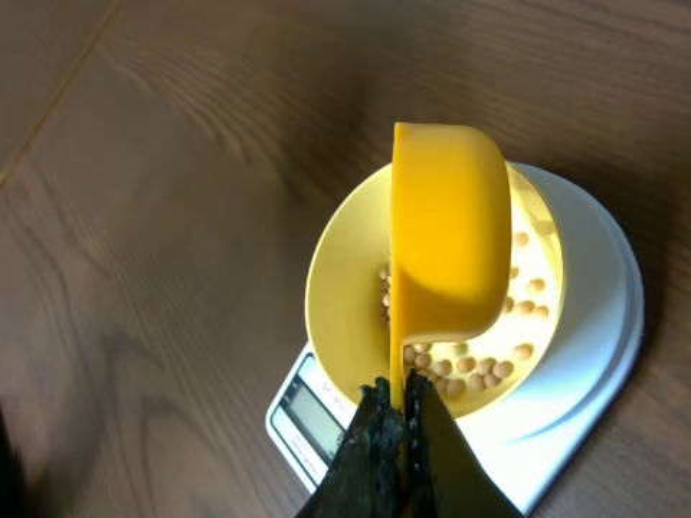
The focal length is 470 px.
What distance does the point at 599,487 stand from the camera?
0.202m

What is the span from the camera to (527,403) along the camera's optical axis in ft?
0.643

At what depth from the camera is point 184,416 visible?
37.5 centimetres

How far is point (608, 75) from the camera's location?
0.853ft

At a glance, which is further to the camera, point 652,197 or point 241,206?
point 241,206

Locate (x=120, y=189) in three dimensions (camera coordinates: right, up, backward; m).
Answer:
(-0.256, 0.080, -0.558)

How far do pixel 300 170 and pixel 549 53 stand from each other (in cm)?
20.4

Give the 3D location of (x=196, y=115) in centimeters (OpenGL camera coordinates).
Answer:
(-15.8, 15.3, -51.4)

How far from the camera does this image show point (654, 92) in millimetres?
241

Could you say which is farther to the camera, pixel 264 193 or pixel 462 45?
pixel 264 193

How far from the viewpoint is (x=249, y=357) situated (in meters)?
0.355

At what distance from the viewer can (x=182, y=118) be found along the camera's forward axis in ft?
1.737

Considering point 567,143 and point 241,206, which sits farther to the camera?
point 241,206

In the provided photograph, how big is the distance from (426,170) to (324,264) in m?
0.132

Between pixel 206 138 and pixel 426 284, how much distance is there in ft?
1.435

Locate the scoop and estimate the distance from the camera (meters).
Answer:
(449, 245), 0.100 meters

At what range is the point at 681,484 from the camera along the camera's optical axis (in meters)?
0.185

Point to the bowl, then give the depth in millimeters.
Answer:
(341, 294), 234 millimeters

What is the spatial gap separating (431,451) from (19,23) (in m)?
0.887
